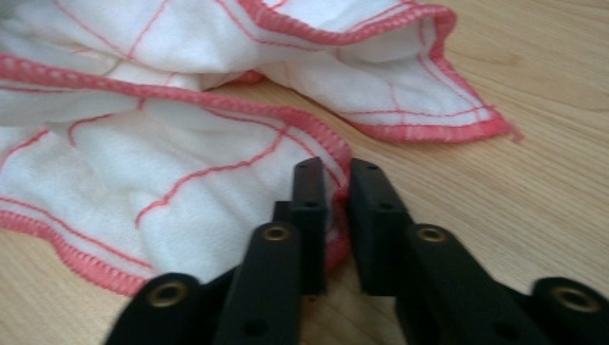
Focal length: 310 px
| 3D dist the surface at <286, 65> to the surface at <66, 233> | 8.6 cm |
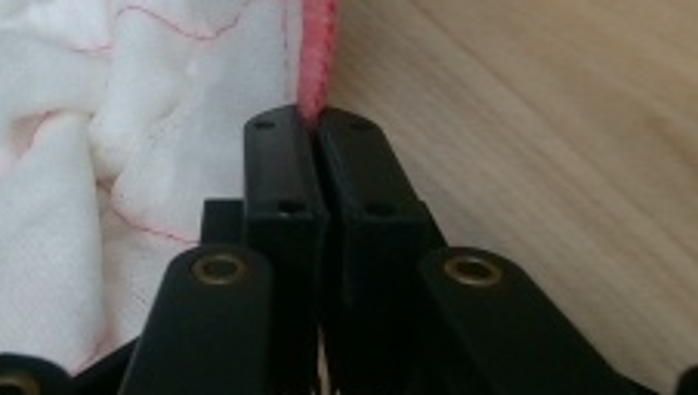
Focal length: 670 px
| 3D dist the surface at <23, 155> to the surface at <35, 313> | 3.4 cm |
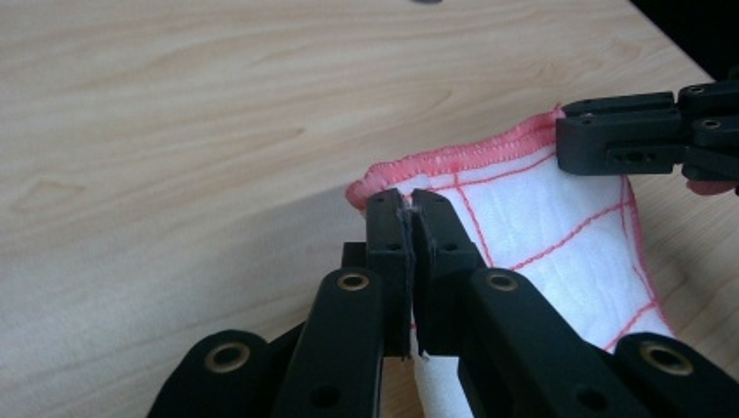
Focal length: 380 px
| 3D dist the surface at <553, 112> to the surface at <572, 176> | 2.9 cm |
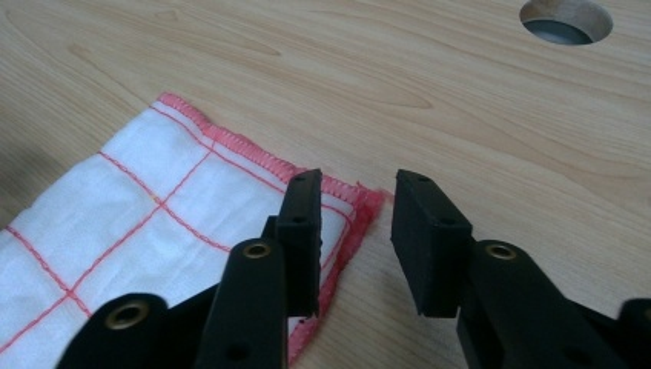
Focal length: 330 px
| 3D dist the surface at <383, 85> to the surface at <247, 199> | 10.0 cm |
